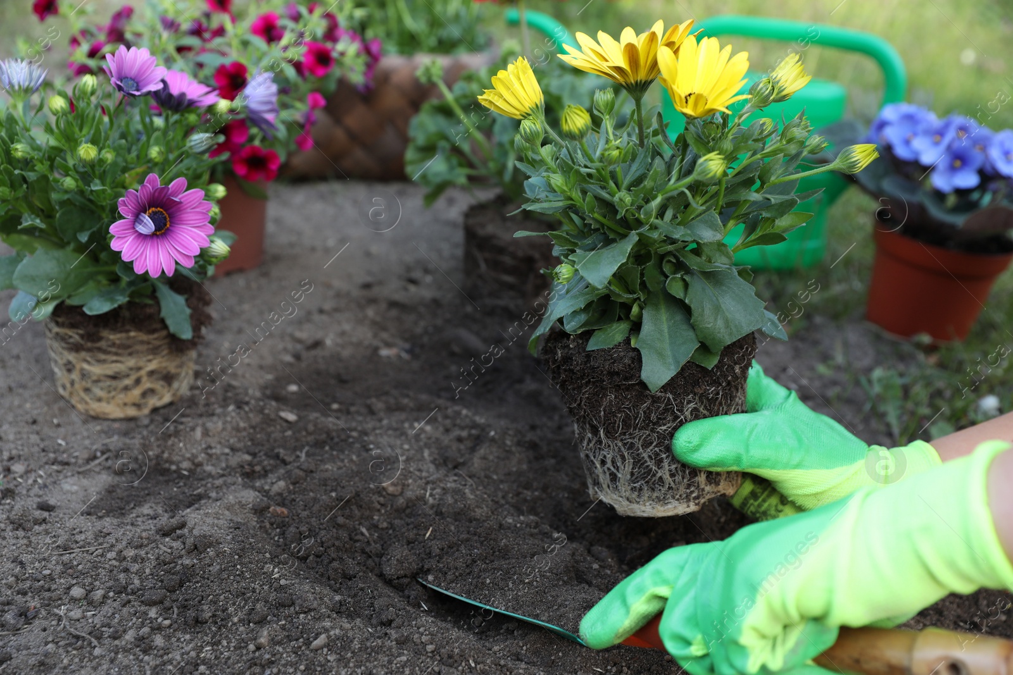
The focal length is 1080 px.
Q1. the exposed plant root at x=644, y=422 how wide
A: 5.3 in B: 23.0 in C: 8.6 in D: 14.1 in
A1. A: 5.3 in

Q2. Need to know the nearer one: the green gardening glove at x=795, y=448 or the orange plastic pot at x=242, y=226.
A: the green gardening glove B: the orange plastic pot
A2. A: the green gardening glove

Q3. Tell me how far into the scene the exposed plant root at x=644, y=422 sits, measured from the camera.
A: 13.7 in B: 7.5 in C: 24.9 in
A3. C: 24.9 in

Q4. For this image, determine the depth of the potted yellow flowering plant at x=658, y=248.
A: 24.1 in B: 4.4 in C: 13.6 in D: 7.7 in
A4. A: 24.1 in

